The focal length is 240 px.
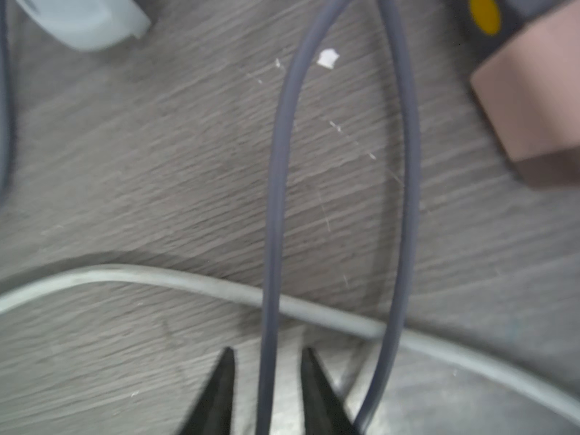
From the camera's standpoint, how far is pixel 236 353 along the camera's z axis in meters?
0.106

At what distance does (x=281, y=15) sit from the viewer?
97 mm

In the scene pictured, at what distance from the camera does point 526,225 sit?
0.309 ft

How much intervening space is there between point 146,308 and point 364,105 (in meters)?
0.124

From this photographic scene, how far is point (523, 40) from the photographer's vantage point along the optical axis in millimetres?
72

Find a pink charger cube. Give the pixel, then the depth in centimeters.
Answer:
[554, 94], 7.2 centimeters

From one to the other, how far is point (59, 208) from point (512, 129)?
183mm

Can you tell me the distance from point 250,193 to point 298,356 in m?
0.068

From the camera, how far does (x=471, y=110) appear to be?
0.307 feet

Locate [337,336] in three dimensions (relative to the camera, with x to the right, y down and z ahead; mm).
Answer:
(19, 46, 102)

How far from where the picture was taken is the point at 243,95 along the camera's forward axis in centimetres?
9.9

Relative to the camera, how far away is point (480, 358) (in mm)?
94

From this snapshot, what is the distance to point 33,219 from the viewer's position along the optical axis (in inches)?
4.30

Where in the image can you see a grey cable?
[275,189]

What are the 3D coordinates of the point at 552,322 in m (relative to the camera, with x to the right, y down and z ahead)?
(0.094, 0.035, 0.095)

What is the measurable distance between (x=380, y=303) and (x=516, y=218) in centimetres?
5.6
